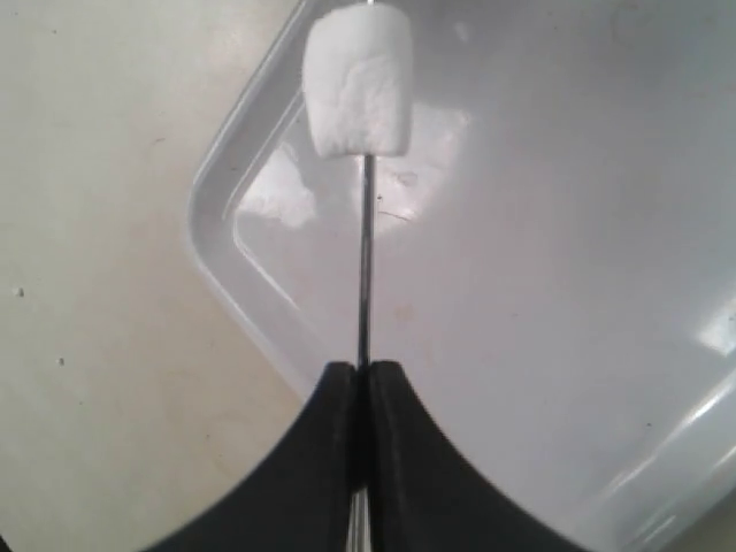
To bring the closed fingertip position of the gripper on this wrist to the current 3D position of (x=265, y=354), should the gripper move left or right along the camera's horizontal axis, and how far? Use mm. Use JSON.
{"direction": "left", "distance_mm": 39}

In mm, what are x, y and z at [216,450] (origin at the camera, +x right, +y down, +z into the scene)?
(-62, 82, 236)

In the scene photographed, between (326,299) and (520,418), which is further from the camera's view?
(326,299)

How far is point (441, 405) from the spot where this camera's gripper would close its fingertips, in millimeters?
74

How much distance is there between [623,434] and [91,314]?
9.29 inches

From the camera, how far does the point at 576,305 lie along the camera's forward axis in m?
0.17

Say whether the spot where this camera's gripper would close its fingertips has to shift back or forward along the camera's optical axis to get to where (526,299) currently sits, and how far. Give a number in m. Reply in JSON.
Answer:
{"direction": "forward", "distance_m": 0.055}

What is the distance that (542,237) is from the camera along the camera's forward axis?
173 mm

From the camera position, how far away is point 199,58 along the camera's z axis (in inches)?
9.65

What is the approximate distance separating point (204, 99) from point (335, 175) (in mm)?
76

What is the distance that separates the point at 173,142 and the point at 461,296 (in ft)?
0.49

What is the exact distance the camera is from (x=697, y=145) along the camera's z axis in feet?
0.51

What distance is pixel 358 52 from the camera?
99 mm

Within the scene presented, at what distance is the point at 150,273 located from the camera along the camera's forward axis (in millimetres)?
257

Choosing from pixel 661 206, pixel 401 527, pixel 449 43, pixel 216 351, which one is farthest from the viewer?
pixel 216 351

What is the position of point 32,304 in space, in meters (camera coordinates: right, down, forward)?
(-0.174, 0.027, 0.298)

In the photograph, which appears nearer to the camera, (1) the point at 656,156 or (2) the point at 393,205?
(1) the point at 656,156

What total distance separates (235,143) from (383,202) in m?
0.07

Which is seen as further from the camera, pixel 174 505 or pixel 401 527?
pixel 174 505

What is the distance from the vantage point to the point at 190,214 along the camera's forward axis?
236 millimetres

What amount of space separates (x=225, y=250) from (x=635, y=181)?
152 mm

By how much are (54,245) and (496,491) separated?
281mm

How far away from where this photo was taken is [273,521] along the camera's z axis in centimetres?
6.4

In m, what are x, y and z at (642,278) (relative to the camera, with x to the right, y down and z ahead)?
(0.077, 0.007, 0.160)

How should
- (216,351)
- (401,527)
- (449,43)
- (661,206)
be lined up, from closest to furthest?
(401,527), (661,206), (449,43), (216,351)

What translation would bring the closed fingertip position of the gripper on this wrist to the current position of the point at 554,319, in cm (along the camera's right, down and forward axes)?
(5.7, -1.2, 5.1)

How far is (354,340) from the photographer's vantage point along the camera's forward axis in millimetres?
203
